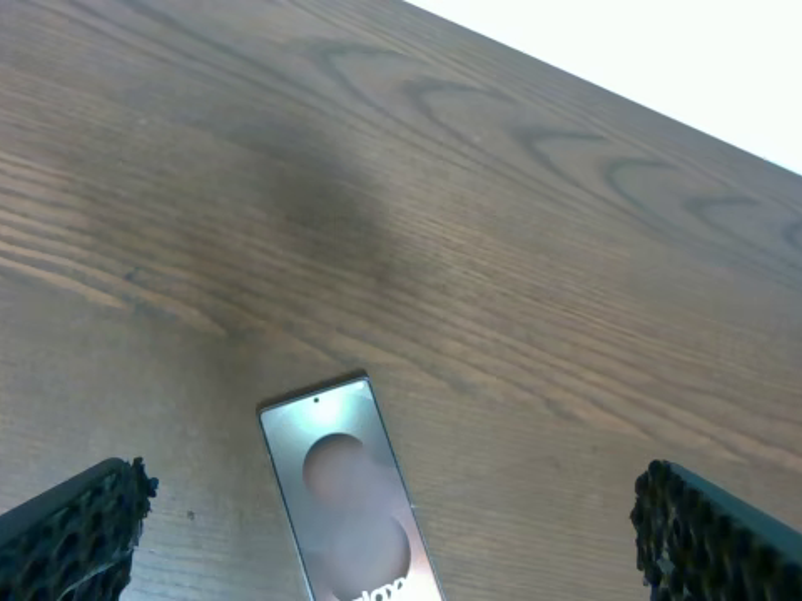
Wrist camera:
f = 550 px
1. Left or right of the claw is the phone located at 361,548?
left
2. How much reach is still needed along the approach axis to get level with the phone located at 361,548?
approximately 6.5 in
3. Using the camera on the wrist, should the hand be nudged up or down to point right at the phone located at 361,548?
down
